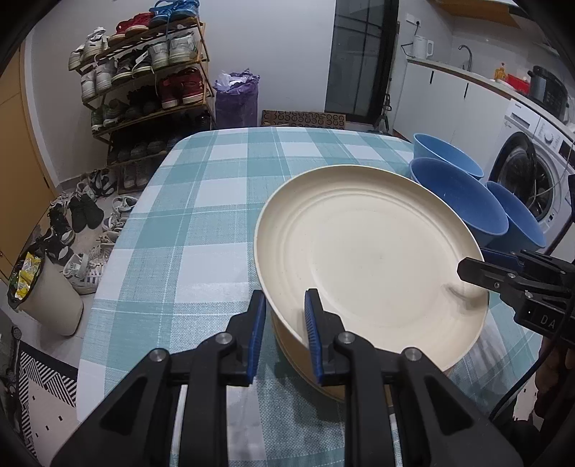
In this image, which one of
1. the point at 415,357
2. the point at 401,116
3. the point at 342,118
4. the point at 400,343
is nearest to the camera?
the point at 415,357

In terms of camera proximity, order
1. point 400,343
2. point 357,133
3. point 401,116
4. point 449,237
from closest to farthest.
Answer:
point 400,343
point 449,237
point 357,133
point 401,116

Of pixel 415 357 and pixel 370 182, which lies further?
pixel 370 182

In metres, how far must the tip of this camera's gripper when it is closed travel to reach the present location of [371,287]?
0.071

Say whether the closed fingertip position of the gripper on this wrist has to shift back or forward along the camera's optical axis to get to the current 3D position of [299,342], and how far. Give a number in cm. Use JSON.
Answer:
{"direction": "back", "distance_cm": 2.9}

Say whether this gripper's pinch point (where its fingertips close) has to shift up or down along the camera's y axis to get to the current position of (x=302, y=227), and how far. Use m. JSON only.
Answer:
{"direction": "up", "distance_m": 0.044}

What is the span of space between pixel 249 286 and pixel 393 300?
5.27 inches

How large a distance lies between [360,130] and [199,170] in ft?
6.323

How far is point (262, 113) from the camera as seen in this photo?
42.49 inches

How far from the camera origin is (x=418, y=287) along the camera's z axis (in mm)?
157

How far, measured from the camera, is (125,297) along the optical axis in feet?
0.614

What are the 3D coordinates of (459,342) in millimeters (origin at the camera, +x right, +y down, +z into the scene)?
(122, 73, 105)

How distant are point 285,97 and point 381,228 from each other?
45.59 inches

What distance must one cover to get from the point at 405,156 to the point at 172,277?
56.5cm

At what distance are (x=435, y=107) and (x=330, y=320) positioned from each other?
1900 mm

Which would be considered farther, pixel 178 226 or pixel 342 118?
pixel 342 118

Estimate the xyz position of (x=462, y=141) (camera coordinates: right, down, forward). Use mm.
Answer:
(1197, -660, 1027)

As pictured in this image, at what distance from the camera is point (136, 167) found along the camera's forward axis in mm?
1022

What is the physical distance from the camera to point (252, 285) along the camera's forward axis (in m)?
0.214

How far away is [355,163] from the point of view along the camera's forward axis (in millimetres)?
412

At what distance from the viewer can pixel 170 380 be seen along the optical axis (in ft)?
0.189

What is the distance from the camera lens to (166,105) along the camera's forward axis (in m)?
0.756

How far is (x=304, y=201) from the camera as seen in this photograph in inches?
7.48

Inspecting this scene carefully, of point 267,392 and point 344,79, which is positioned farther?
point 344,79

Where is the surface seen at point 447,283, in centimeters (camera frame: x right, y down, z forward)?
(14.3, 3.9, 15.4)

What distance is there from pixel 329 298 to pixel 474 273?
0.119 meters

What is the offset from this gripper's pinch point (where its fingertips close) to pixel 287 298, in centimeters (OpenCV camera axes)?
(0.1, 0.3, 0.6)
